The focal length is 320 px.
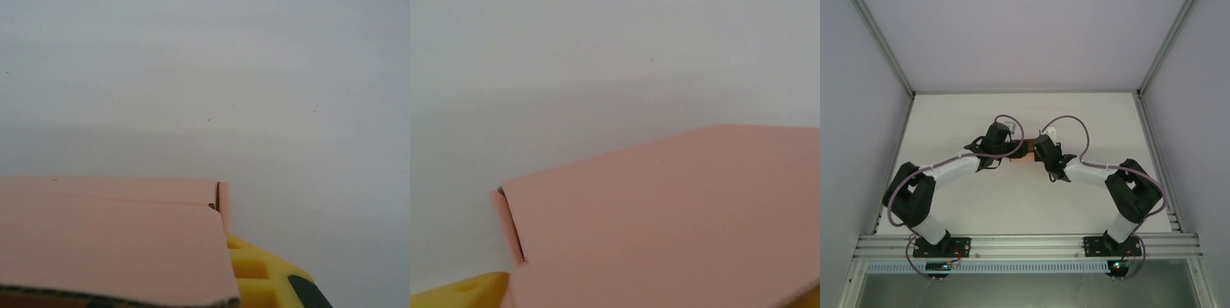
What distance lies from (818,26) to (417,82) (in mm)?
387

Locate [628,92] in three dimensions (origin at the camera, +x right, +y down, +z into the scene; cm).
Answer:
(1.0, -4.5, 24.1)

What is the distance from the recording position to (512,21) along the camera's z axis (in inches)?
9.06

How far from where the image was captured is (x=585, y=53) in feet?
0.789

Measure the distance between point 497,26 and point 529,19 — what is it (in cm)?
2.4

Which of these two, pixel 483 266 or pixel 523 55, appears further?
pixel 523 55

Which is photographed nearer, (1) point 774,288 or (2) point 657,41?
(1) point 774,288

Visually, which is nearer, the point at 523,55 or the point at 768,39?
the point at 523,55

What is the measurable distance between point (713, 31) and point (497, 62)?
0.623 ft

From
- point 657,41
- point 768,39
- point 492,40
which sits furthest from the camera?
point 768,39

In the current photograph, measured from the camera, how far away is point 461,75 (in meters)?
0.206

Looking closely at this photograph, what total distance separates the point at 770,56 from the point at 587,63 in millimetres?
186

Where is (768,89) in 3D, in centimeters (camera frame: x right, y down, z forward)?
(14.0, -5.9, 29.1)

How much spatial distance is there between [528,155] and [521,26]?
3.79 inches

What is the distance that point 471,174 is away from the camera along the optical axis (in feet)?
0.615

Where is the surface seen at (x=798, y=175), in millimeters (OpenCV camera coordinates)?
(59, 7, 101)

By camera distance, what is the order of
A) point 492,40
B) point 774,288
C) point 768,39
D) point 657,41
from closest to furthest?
point 774,288, point 492,40, point 657,41, point 768,39

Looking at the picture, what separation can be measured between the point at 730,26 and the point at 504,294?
30.1 centimetres

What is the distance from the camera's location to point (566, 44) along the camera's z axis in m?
0.238

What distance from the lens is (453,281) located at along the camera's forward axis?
0.166 metres

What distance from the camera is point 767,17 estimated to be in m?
0.324

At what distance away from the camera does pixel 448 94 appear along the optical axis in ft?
0.653

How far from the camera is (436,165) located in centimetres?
18.3
